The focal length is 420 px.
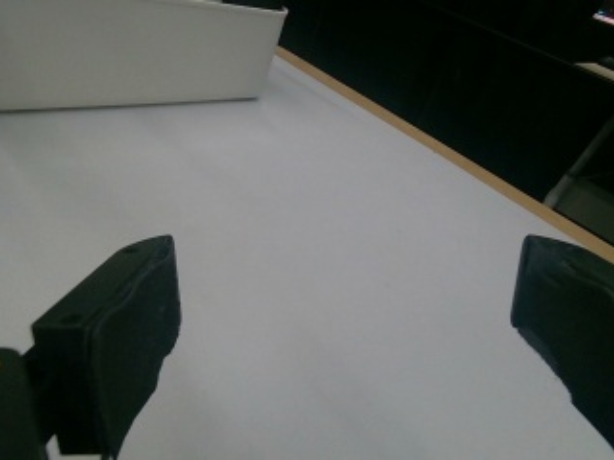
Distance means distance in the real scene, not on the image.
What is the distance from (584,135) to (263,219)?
186.8cm

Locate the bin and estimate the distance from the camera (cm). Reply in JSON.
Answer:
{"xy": [108, 52], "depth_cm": 32.2}

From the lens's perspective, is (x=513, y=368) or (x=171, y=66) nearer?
(x=513, y=368)

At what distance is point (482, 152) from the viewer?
6.815 feet

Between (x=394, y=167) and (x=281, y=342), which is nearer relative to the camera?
(x=281, y=342)

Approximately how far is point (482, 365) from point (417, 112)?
148.1cm

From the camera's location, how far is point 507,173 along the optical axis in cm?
203.5

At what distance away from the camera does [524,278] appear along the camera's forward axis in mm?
92

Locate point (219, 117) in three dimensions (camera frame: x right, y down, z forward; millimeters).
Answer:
(-83, -108, 399)

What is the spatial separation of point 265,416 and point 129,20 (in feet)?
0.986

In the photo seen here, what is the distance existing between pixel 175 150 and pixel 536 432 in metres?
0.305

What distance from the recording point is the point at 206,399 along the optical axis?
18.2 centimetres

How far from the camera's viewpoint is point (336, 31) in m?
1.523

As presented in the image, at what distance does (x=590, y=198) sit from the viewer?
5.007 ft

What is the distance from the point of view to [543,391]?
0.242 meters

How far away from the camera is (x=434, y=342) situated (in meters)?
0.249

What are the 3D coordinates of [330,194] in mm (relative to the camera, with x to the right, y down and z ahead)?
(20, -30, 349)

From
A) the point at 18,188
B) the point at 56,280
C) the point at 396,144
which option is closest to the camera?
the point at 56,280
